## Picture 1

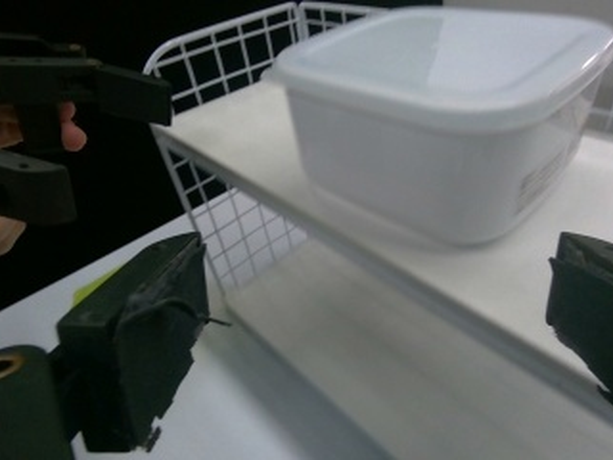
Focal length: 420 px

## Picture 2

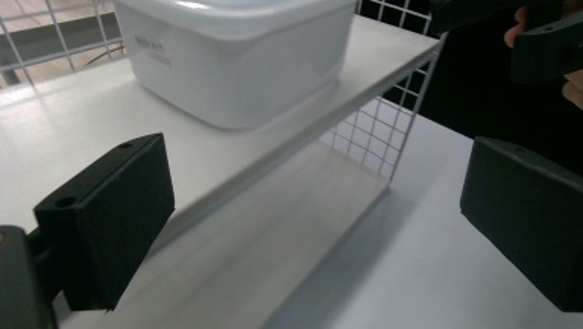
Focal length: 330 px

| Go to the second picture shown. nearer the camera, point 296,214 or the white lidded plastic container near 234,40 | The white lidded plastic container near 234,40 |
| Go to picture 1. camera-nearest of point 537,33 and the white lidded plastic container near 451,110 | The white lidded plastic container near 451,110 |
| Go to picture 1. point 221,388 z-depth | 36.8 cm |
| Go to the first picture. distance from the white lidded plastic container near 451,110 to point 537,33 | 9.2 cm |
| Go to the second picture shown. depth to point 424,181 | 45.8 cm |
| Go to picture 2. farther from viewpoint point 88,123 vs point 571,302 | Point 88,123 |
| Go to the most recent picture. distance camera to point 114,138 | 17.1 cm |
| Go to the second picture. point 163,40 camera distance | 17.0 cm |
